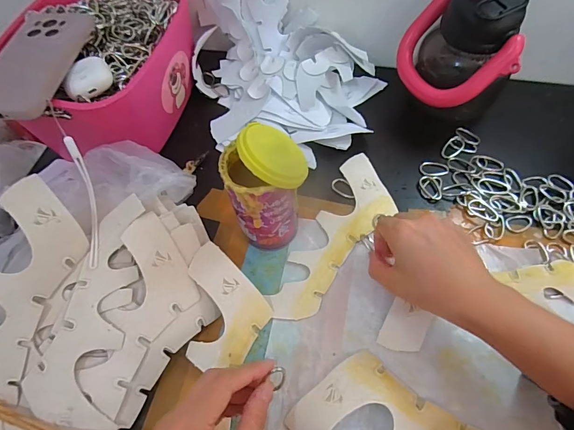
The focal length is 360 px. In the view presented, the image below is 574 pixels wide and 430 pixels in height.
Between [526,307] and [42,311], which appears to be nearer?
[526,307]

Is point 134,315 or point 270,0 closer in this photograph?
point 134,315

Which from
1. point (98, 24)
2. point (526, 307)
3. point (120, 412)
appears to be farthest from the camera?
point (98, 24)

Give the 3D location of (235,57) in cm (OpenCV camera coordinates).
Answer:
(-7.7, -23.5, 54.0)

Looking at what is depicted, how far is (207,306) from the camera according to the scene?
361mm

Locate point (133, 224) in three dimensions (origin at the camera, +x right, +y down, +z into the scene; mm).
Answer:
(-147, 9, 347)

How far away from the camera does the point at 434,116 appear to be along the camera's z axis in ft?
1.59

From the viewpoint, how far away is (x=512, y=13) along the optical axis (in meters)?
0.37

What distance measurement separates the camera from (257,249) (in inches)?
16.03

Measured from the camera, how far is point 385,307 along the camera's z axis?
360 millimetres

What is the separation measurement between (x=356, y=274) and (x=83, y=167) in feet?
0.97

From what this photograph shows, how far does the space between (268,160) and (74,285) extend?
0.724 feet

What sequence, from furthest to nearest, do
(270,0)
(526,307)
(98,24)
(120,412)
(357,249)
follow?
1. (270,0)
2. (98,24)
3. (357,249)
4. (120,412)
5. (526,307)

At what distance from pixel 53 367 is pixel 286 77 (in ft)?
1.36

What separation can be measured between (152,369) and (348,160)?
0.32m

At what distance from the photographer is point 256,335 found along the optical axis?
0.35 meters

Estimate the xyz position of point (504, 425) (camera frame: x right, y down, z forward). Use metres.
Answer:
(0.184, 0.178, 0.306)

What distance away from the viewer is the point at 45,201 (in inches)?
12.98

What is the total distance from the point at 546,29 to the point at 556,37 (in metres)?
0.02

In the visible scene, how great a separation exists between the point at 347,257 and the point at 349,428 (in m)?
0.16

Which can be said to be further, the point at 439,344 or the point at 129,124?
the point at 129,124

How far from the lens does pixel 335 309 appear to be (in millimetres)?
365

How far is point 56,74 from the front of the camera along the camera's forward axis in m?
0.36
